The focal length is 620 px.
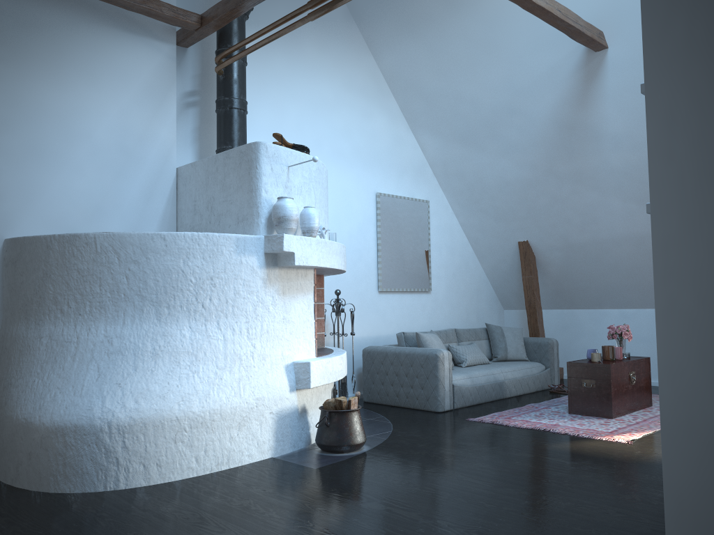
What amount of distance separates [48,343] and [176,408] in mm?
998

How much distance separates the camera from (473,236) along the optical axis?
8.58m

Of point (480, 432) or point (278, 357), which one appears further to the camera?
point (480, 432)

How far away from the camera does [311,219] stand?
4727mm

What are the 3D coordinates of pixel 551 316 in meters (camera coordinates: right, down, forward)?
(2.72, 0.69, 8.67)

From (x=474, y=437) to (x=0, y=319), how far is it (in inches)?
144

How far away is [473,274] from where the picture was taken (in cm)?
873

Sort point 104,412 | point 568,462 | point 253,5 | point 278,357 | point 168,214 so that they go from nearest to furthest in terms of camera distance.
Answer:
point 104,412 < point 568,462 < point 278,357 < point 253,5 < point 168,214

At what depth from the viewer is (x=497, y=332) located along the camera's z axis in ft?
25.1

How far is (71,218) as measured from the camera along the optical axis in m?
4.79

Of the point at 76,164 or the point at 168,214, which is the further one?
the point at 168,214

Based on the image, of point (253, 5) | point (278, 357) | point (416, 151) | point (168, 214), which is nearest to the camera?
point (278, 357)

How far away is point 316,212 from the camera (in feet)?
15.6

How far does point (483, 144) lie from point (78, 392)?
17.7 feet

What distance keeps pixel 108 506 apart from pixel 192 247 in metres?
1.71

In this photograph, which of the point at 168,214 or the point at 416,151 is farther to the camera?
the point at 416,151

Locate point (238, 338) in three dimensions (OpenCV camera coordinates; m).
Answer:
(-0.83, 0.50, 4.34)

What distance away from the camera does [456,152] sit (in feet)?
25.5

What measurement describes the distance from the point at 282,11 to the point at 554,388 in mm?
5234

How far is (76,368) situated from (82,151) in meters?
1.87

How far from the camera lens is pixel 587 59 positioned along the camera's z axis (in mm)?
6130

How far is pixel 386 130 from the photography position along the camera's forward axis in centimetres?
763

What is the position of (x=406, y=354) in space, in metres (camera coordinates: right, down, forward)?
(0.50, 0.89, 6.35)
